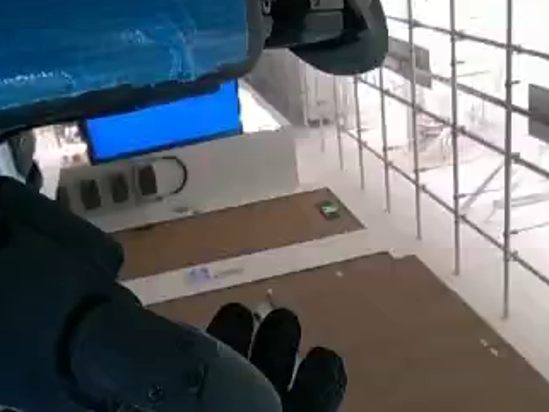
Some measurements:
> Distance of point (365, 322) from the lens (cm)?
344.5 centimeters
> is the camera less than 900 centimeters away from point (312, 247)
Yes
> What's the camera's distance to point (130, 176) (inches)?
203.9 inches
